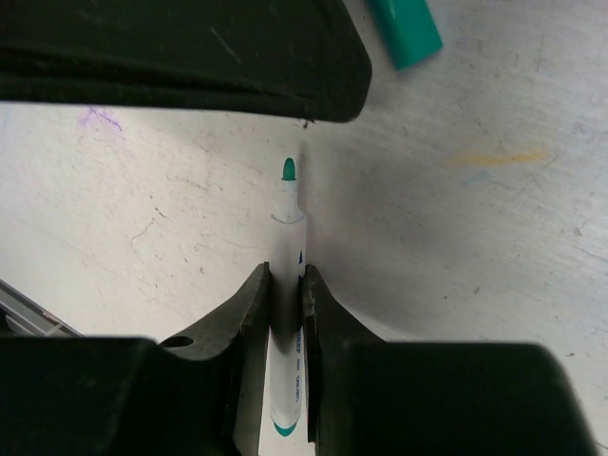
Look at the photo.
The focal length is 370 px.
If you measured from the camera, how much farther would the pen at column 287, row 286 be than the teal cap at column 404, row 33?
0.042 metres
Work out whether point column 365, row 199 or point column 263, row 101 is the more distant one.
Point column 365, row 199
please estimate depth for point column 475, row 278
0.120 metres
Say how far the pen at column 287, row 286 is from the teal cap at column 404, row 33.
0.084 metres
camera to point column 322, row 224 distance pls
0.137 metres
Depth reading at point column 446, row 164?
0.107 metres
